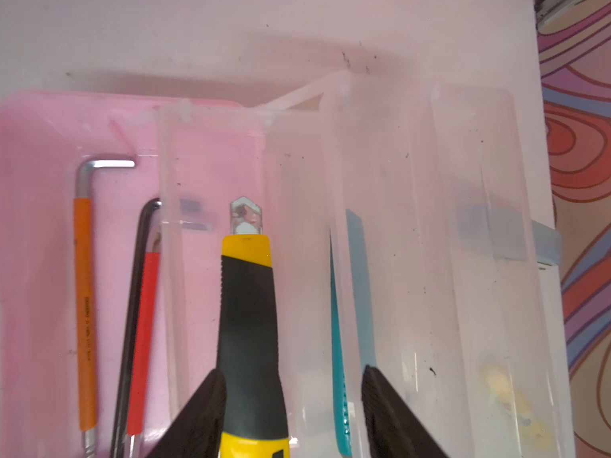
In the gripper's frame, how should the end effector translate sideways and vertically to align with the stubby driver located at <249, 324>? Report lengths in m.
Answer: left: 0.021; down: 0.025
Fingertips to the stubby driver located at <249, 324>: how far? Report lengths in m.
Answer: 0.061
